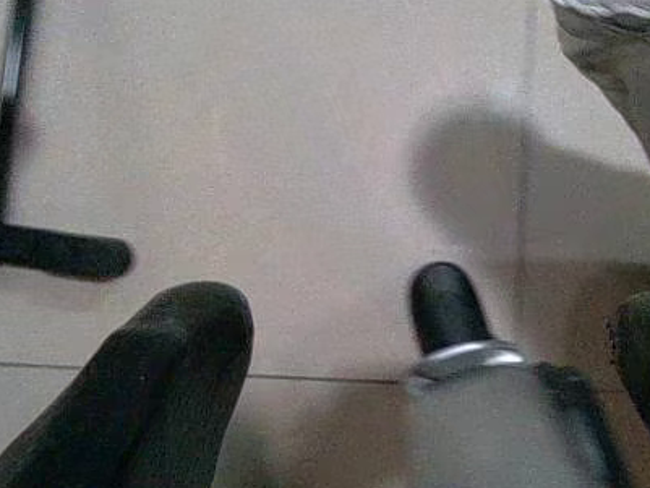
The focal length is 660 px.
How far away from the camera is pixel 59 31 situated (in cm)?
66.5

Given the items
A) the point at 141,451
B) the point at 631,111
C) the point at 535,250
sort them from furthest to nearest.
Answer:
the point at 535,250, the point at 631,111, the point at 141,451

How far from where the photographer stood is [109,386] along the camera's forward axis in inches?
2.73

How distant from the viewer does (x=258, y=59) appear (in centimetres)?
65.6

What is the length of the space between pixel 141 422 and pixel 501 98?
2.042ft

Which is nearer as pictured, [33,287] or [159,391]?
[159,391]

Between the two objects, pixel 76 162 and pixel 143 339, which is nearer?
pixel 143 339

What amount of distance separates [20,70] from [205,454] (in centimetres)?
66.5

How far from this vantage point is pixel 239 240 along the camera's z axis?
658 mm

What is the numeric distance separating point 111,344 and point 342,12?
2.036 ft

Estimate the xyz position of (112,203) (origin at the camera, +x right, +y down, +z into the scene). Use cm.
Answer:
(-20.7, -3.9, 66.3)

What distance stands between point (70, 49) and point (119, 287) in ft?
0.780

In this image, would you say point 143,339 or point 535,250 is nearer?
point 143,339

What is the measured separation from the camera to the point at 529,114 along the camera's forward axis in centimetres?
63.3

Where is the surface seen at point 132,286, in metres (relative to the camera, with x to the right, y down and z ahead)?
(-0.189, 0.042, 0.664)

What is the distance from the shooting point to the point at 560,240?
2.077ft

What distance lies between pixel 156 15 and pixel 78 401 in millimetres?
652

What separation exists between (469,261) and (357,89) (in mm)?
203

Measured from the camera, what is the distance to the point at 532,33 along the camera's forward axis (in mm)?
632

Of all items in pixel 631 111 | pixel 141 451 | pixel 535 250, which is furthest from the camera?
pixel 535 250

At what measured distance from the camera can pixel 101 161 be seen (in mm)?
663

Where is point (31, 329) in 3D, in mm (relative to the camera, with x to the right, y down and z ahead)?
(-289, 85, 674)

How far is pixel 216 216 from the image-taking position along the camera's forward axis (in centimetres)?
65.9
